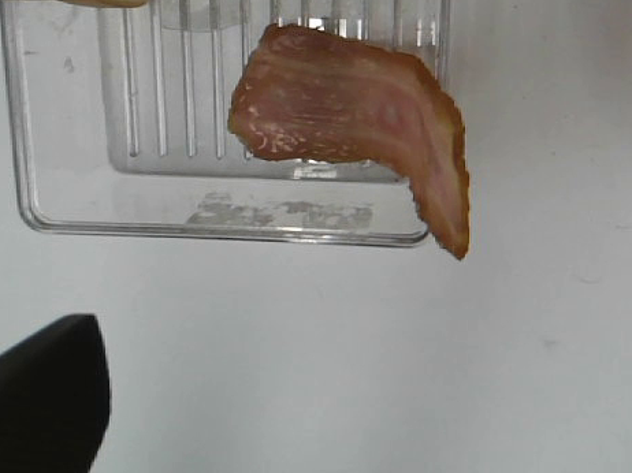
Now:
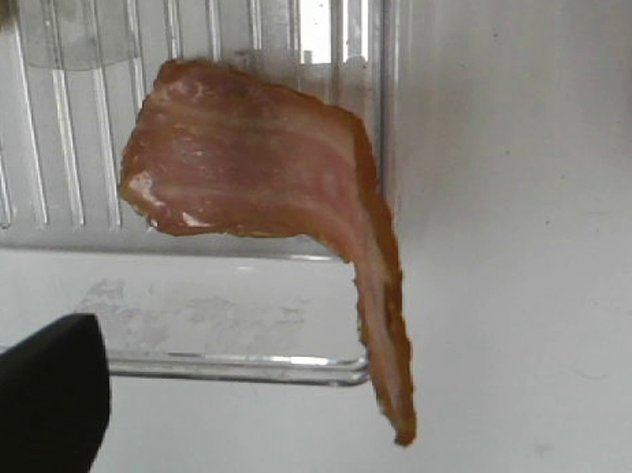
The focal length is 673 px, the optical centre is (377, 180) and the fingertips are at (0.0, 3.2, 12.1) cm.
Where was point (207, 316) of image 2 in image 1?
[299, 210]
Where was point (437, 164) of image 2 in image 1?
[470, 106]
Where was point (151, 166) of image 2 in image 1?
[253, 105]
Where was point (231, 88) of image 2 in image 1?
[319, 44]
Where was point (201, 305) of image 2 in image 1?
[293, 205]
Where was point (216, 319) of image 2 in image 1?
[306, 212]
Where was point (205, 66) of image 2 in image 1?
[299, 28]
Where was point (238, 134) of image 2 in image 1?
[322, 80]
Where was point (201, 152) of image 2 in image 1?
[292, 94]
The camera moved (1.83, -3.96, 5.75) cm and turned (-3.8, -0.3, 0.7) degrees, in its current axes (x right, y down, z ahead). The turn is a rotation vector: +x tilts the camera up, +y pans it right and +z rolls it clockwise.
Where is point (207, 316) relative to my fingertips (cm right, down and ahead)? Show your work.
Match in image 1: (299, 210)
Lens distortion: small
Without the rotation = (299, 210) rotated by (3.8, 0.3, -0.7) degrees = (303, 166)
Parallax in y = 166 − 316 = -150 px
Pixels from centre = 166 − 180 = -14 px
Depth = (focal length × move down − pixels from centre × move ahead) ÷ parallax = (673 × (-3.96) − (-14) × 5.75) ÷ (-150) = (-2665.08 − (-80.5)) ÷ (-150) = -2584.58 ÷ (-150) = 17.2 cm
Right of the camera = (x − centre x) × depth ÷ focal length = (207 − 377) × 17.2 ÷ 673 = -4.3 cm
Down from the camera = (y − centre y) × depth ÷ focal length = (316 − 180) × 17.2 ÷ 673 = 3.5 cm
Offset = (right, down, depth) − fingertips = (-4.3, 3.5, 17.2) − (0.0, 3.2, 12.1) = (-4.3, 0.3, 5.1) cm
Between the fingers? no
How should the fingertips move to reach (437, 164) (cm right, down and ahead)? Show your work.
Match in image 1: (470, 106)
Lens distortion: small
Without the rotation = (470, 106) rotated by (3.8, 0.3, -0.7) degrees = (473, 59)
Parallax in y = 59 − 164 = -105 px
Pixels from centre = 59 − 180 = -121 px
Depth = (focal length × move down − pixels from centre × move ahead) ÷ parallax = (673 × (-3.96) − (-121) × 5.75) ÷ (-105) = (-2665.08 − (-695.75)) ÷ (-105) = -1969.33 ÷ (-105) = 18.8 cm
Right of the camera = (x − centre x) × depth ÷ focal length = (437 − 377) × 18.8 ÷ 673 = 1.7 cm
Down from the camera = (y − centre y) × depth ÷ focal length = (164 − 180) × 18.8 ÷ 673 = -0.4 cm
Offset = (right, down, depth) − fingertips = (1.7, -0.4, 18.8) − (0.0, 3.2, 12.1) = (1.7, -3.6, 6.7) cm
Between the fingers? no
